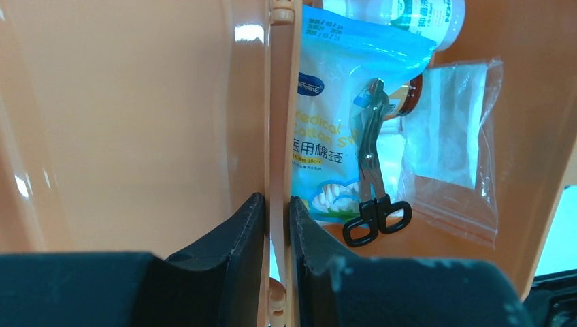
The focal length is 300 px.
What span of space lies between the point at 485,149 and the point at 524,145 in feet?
0.077

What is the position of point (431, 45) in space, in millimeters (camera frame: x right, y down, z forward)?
(89, -75, 180)

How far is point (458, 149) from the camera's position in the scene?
212 millimetres

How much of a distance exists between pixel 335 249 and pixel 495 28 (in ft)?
0.656

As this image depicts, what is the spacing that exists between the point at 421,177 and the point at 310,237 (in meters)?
0.175

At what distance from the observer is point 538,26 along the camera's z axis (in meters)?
0.171

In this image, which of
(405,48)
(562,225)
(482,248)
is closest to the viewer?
(405,48)

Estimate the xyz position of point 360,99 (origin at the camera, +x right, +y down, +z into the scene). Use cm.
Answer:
(4.7, -4.4, 18.9)

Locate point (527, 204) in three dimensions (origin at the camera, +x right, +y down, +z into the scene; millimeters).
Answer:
(149, 23, 179)

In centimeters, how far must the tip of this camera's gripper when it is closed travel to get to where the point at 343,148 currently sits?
7.5

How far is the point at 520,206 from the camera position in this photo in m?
0.183

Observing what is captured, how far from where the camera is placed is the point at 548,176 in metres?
0.168

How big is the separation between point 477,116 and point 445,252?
0.103 m

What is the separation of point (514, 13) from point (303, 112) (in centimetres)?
14.4

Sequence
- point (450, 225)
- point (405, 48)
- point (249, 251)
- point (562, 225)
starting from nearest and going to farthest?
1. point (249, 251)
2. point (405, 48)
3. point (450, 225)
4. point (562, 225)

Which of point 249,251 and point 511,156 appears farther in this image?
point 511,156

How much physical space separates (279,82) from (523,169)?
0.538ft

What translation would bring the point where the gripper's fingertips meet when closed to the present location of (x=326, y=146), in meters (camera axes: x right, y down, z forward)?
(0.032, -0.031, 0.052)

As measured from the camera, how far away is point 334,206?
0.736 ft

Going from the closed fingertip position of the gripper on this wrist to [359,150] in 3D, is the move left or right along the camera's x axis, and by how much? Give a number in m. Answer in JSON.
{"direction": "right", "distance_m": 0.056}

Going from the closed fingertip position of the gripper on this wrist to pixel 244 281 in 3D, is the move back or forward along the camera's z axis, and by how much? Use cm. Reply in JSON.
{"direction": "back", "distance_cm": 7.0}

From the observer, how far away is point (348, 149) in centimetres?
20.4

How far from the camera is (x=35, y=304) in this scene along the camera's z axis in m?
0.030

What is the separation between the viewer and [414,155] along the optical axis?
0.237 metres

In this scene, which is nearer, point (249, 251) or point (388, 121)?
point (249, 251)

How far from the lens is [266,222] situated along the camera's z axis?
0.431 ft
